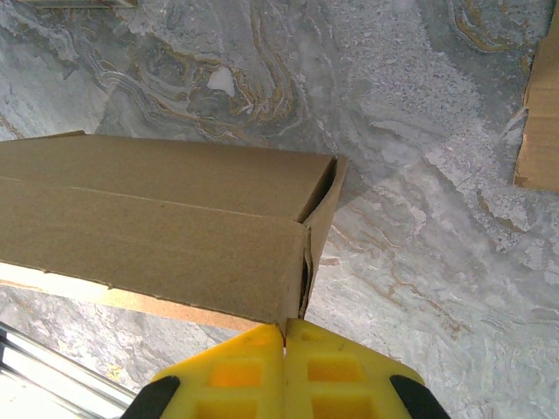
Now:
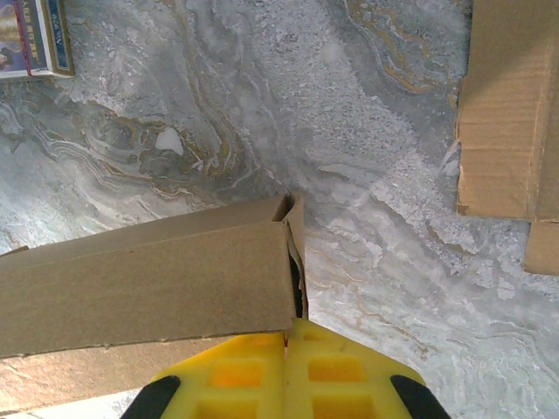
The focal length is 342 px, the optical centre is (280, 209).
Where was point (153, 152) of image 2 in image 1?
[204, 91]
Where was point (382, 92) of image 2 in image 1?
[450, 48]
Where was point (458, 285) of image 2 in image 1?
[503, 263]
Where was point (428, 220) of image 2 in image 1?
[480, 190]
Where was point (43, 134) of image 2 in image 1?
[97, 64]
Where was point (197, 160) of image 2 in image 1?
[248, 103]
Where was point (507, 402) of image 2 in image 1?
[538, 396]
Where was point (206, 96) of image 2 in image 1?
[266, 38]
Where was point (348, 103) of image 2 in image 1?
[413, 57]
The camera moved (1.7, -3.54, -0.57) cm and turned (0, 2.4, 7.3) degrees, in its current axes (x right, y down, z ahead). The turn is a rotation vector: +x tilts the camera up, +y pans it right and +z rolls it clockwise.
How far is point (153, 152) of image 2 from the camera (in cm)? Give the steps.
Same point in image 1: (204, 91)
Lens distortion: small
With the camera's turn undone = (204, 91) rotated by (0, -2.4, -7.3) degrees = (174, 101)
Disparity in y = 101 − 152 = -51 px
Pixels from centre = 101 − 209 = -108 px
Depth = (focal length × move down − pixels from centre × move ahead) / disparity = (342 × (-3.54) − (-108) × (-0.57)) / (-51) = (-1210.68 − 61.56) / (-51) = -1272.24 / (-51) = 24.9 cm
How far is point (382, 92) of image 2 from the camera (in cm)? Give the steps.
Same point in image 1: (450, 48)
Lens distortion: small
With the camera's turn undone = (450, 48) rotated by (0, -2.4, -7.3) degrees = (411, 32)
Disparity in y = 32 − 92 = -60 px
Pixels from centre = 32 − 209 = -177 px
Depth = (focal length × move down − pixels from centre × move ahead) / disparity = (342 × (-3.54) − (-177) × (-0.57)) / (-60) = (-1210.68 − 100.89) / (-60) = -1311.57 / (-60) = 21.9 cm
